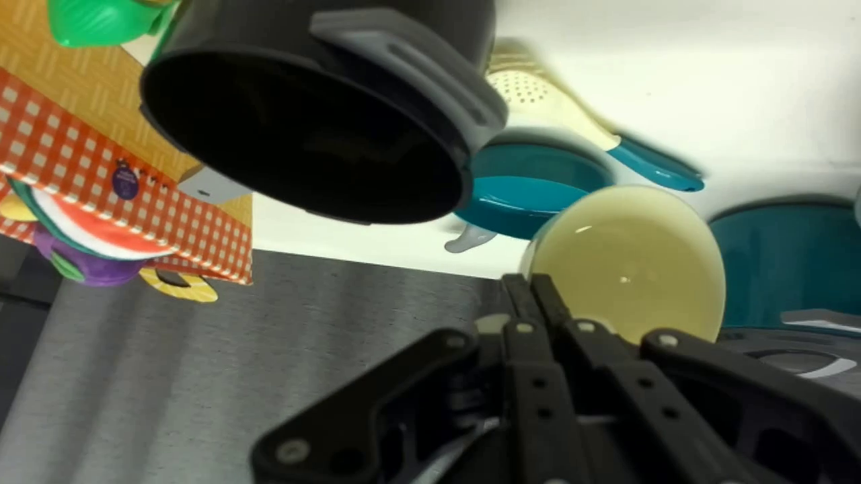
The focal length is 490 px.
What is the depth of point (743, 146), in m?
0.266
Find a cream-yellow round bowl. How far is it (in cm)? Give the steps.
Position in the image: (633, 262)
Edge pixels: (548, 222), (725, 301)
Size in the image = √((725 - 548)² + (301 - 222)²) = 194 px
True size ≈ 7.3 cm
Distance from the camera = focal length × true size / size in the image = 490 × 7.3 / 194 = 18.4 cm
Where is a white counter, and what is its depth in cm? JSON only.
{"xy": [672, 40], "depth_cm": 20.8}
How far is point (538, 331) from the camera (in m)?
0.126
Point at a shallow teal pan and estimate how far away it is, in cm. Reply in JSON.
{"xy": [531, 193], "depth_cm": 34.9}
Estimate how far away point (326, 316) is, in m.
1.131
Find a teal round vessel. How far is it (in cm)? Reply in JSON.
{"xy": [794, 262], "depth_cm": 28.5}
